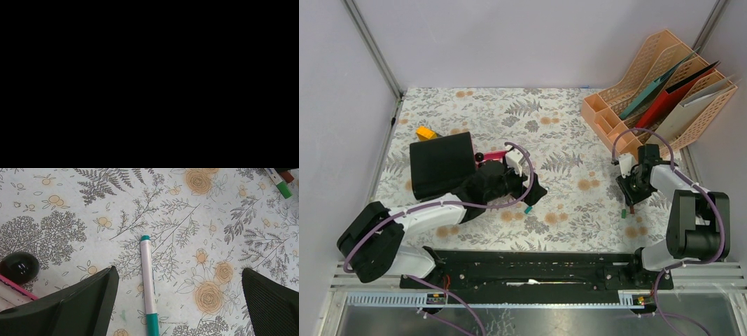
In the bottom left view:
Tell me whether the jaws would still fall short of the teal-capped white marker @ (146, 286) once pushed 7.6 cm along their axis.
No
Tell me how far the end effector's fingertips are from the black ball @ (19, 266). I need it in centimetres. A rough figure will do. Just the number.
15
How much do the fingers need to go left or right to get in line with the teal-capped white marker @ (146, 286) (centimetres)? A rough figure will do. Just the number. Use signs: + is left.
4
